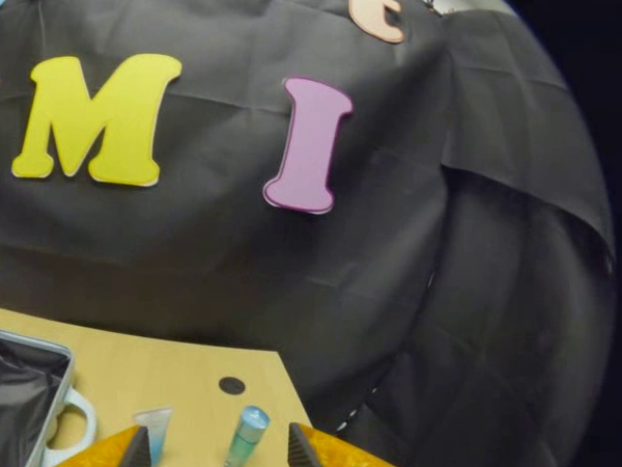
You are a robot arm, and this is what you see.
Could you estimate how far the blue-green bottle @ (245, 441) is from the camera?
33.5 cm.

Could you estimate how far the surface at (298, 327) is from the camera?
83.3 cm.

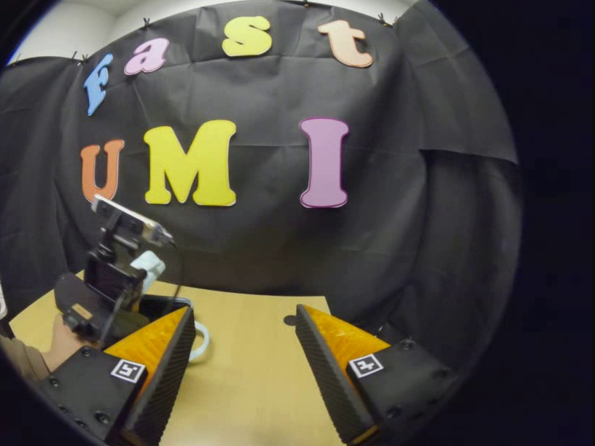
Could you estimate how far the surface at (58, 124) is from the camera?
68.6 cm.

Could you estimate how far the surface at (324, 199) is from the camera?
77.5 cm.

